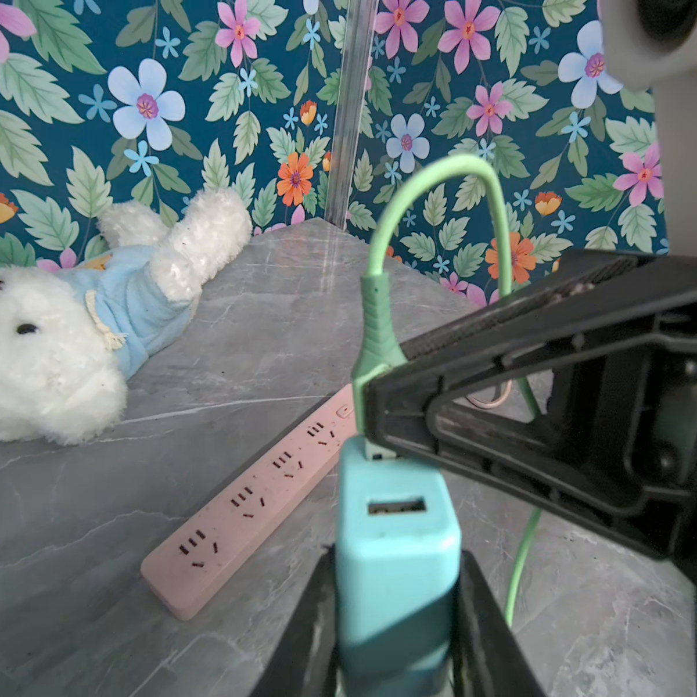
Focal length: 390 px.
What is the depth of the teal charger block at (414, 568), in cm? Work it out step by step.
Actual span: about 2.3 cm
Edge pixels: (335, 565), (458, 570)
Span in the image = sqrt((458 - 335)^2 + (570 - 565)^2) = 123 px
Depth = focal length * actual span / span in the image = 390 * 2.3 / 123 = 7.3 cm
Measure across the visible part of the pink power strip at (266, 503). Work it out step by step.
Actual span: about 4.9 cm
Edge pixels: (238, 476), (283, 520)
Span in the image = sqrt((283 - 238)^2 + (520 - 476)^2) = 63 px
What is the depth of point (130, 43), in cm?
41.3
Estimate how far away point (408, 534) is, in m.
0.072
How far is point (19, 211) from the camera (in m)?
0.400
